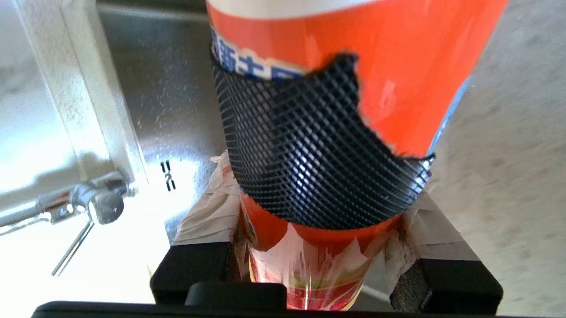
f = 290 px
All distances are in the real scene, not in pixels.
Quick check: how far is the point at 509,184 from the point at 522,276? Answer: Roughly 1.8 in.
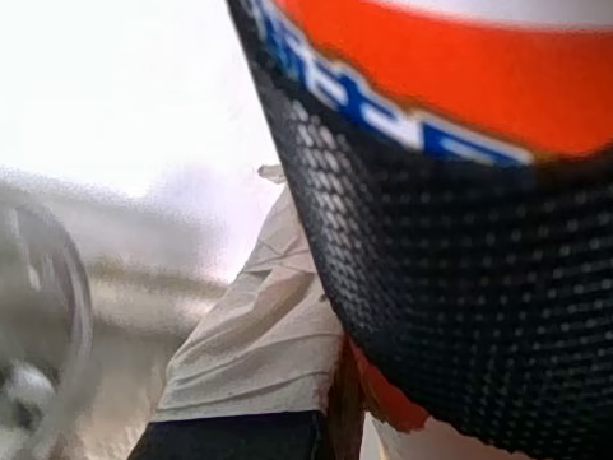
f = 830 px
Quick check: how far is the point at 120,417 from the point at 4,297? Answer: Roughly 3.2 in.
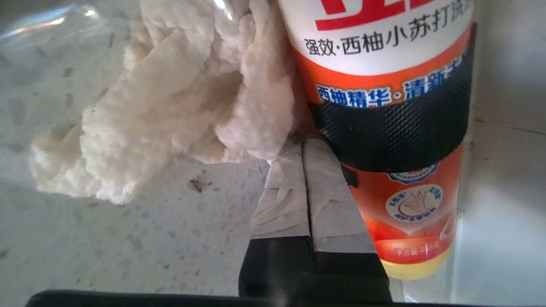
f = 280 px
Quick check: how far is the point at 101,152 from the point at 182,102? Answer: Roughly 1.0 in.
